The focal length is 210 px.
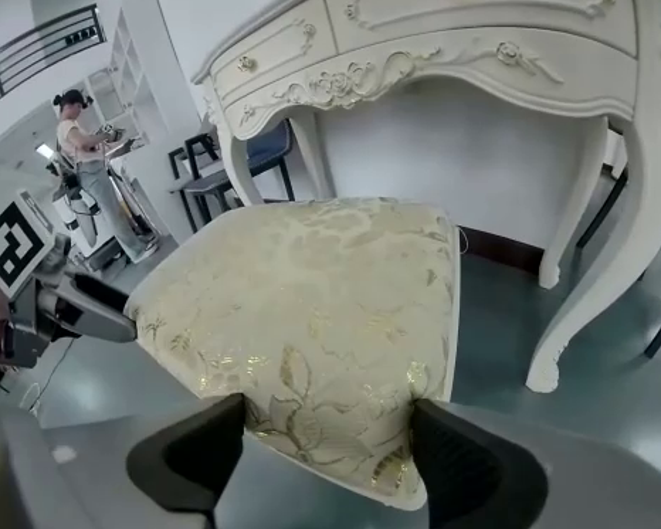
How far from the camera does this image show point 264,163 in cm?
79.8

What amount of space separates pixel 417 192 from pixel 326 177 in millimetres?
432

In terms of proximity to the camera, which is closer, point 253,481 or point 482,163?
point 253,481

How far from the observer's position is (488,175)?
0.573 metres

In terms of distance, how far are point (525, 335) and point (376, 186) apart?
2.433 ft

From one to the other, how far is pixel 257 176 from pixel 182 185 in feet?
1.443

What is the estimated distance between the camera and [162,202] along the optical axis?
124.6cm

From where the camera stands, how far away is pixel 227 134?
22.19 inches

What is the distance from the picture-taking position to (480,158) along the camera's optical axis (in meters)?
0.563

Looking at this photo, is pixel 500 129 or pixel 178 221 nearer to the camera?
pixel 500 129

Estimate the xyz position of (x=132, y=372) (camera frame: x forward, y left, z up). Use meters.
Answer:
(0.634, 0.843, -0.422)

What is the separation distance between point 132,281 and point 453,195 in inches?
79.12

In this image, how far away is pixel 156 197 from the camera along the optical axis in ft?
3.979

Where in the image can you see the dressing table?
(468, 13)

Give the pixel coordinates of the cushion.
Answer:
[314, 311]

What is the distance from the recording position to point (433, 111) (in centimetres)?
57.0

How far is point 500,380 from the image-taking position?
0.389 meters

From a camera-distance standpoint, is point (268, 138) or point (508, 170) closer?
point (508, 170)

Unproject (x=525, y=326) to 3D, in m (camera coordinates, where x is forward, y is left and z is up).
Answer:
(0.471, -0.557, -0.156)
